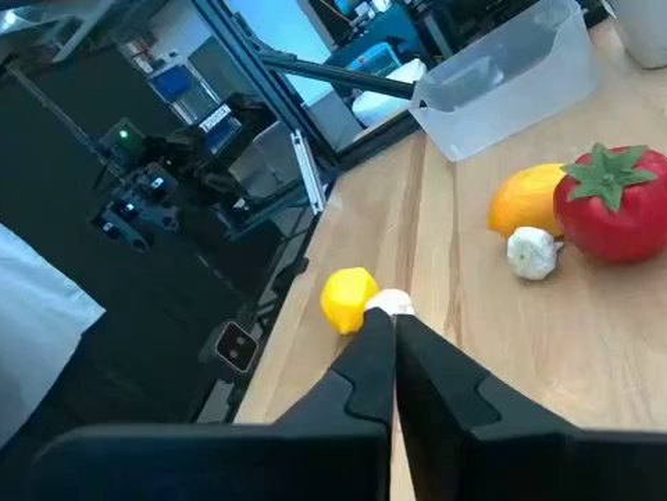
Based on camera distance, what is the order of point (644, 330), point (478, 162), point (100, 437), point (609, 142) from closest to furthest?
point (100, 437), point (644, 330), point (609, 142), point (478, 162)

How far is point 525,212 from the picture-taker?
31.4 centimetres

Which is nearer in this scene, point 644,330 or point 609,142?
point 644,330

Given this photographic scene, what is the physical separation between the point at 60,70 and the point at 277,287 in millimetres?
2336

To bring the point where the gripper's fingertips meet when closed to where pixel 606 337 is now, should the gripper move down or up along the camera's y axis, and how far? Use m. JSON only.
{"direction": "down", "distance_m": 0.029}

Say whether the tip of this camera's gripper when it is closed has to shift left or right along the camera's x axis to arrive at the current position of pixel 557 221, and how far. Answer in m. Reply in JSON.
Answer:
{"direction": "right", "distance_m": 0.127}

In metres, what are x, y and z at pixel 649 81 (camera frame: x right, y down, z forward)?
(0.293, -0.157, 0.402)

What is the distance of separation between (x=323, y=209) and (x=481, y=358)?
0.464 metres

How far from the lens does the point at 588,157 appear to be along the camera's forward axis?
26.5cm

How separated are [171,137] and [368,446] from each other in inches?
33.94

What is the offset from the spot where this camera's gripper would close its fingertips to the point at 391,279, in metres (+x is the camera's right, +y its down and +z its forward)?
(0.040, 0.008, 0.323)

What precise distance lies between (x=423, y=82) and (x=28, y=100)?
2.040 m

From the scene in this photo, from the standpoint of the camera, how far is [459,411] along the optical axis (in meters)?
0.062

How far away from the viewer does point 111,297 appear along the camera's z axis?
1.904 m

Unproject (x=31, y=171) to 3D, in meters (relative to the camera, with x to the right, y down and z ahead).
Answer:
(-1.201, -0.312, 1.850)

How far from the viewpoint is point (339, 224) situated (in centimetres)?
62.6

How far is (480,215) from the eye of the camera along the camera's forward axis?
41.8 centimetres

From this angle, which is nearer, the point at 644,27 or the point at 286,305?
the point at 644,27

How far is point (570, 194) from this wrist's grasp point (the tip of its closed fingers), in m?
0.200

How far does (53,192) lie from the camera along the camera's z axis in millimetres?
1888

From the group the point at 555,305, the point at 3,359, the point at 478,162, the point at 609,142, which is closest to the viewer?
the point at 555,305

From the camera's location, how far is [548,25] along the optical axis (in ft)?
1.784

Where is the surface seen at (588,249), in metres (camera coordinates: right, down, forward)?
(0.153, 0.000, 0.262)

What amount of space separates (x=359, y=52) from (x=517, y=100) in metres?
2.411

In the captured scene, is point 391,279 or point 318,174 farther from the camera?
point 318,174

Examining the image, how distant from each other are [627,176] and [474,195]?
21.5cm

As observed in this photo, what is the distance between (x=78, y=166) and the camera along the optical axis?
6.696 feet
